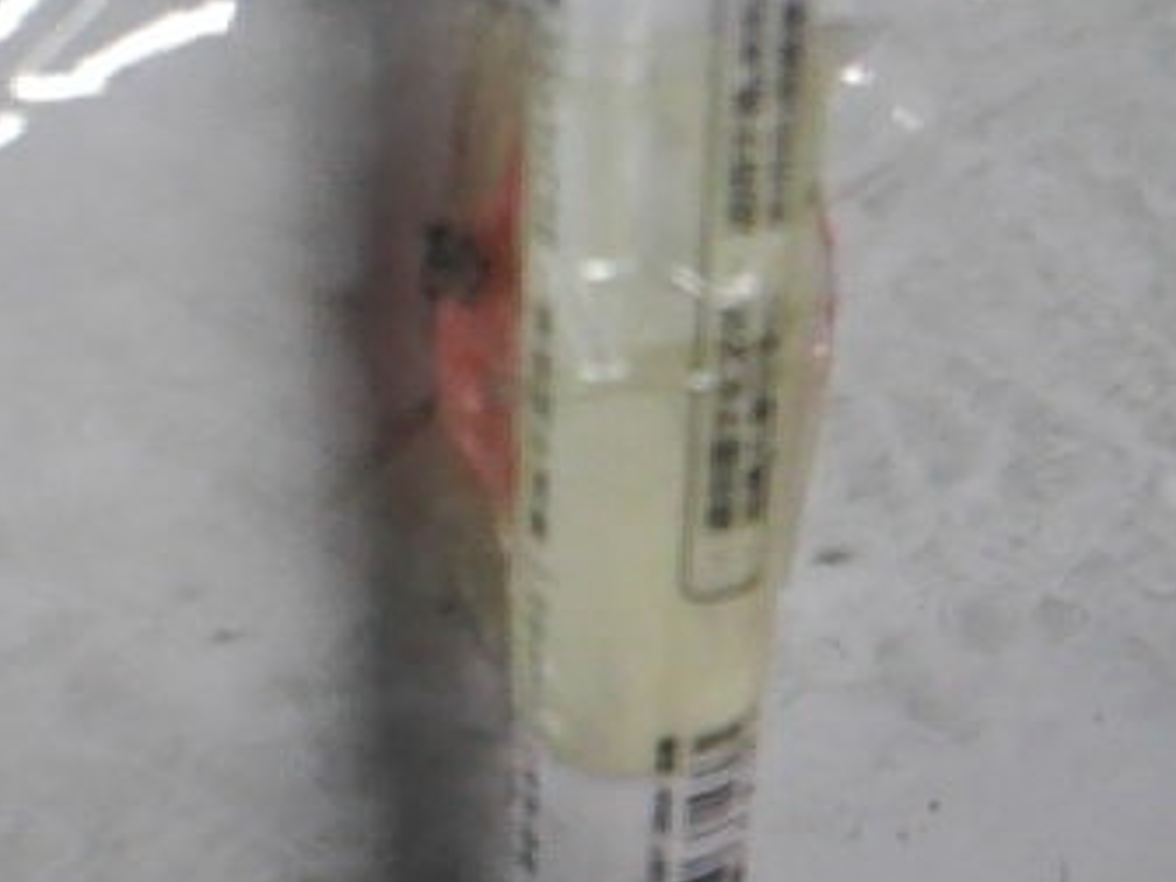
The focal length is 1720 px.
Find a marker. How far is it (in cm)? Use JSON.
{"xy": [677, 253], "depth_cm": 8.1}
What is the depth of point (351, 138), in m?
0.104
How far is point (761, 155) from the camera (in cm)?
8.0
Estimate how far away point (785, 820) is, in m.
0.144
